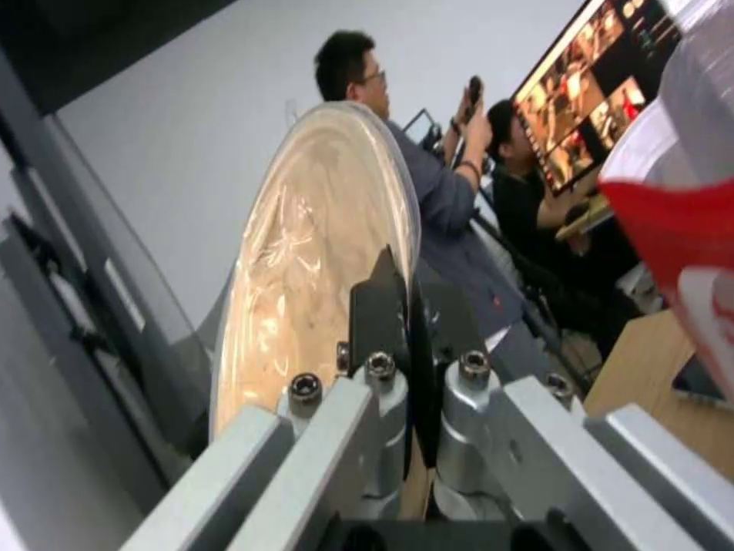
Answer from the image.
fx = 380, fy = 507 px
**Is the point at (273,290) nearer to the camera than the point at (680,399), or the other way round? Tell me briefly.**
The point at (273,290) is closest.

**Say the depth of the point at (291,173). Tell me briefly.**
Maybe 8.2 in.

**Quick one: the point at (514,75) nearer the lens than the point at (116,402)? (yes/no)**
No

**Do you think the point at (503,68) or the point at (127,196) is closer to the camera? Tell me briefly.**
I'd say the point at (127,196).

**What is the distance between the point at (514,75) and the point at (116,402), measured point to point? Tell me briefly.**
roughly 140.8 in

